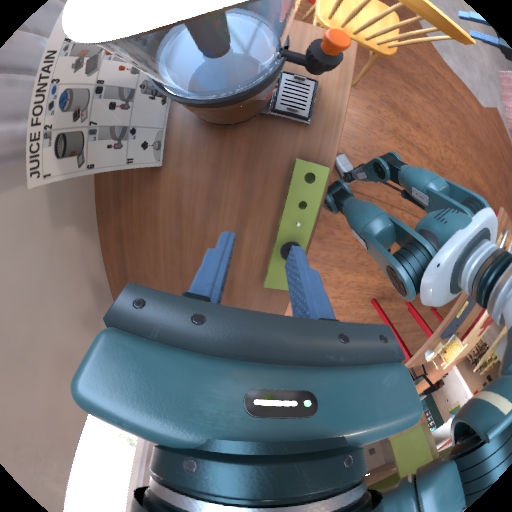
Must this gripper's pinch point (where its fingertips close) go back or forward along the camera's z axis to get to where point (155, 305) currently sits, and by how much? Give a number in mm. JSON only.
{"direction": "back", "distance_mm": 95}

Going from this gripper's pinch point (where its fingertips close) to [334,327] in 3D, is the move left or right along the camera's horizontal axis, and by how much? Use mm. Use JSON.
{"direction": "right", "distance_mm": 25}

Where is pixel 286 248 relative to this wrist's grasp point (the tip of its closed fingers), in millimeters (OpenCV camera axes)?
(68, -13, 311)

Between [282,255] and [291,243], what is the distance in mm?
37

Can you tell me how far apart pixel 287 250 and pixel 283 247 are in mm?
12

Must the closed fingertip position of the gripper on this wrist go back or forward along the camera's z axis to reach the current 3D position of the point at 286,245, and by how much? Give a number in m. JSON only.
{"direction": "forward", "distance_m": 0.307}

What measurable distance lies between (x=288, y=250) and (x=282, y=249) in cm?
1.5

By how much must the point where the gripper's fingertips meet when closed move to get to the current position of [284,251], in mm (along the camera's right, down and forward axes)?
(63, -6, 314)

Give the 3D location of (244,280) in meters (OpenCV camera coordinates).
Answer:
(-0.032, 0.069, 0.552)

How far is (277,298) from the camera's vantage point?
587 mm

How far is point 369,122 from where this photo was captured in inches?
35.47

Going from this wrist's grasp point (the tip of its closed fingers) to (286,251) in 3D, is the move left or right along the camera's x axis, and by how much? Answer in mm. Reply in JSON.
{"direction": "right", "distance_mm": 68}

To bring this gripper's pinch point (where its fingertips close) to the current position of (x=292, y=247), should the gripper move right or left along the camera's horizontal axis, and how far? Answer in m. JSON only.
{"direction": "right", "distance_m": 0.023}

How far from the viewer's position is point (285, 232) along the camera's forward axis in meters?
0.464

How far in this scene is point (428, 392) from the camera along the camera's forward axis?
1.604 meters

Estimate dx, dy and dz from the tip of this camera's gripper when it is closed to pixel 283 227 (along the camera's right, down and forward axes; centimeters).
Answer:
(6.0, -6.2, 30.6)

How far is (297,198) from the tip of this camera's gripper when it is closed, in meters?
0.312

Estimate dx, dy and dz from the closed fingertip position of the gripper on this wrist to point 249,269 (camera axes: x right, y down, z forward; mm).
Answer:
(-22, 41, 382)

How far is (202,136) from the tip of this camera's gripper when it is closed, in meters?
0.358

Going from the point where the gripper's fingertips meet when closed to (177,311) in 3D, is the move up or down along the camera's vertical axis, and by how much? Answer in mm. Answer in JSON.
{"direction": "down", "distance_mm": 22}
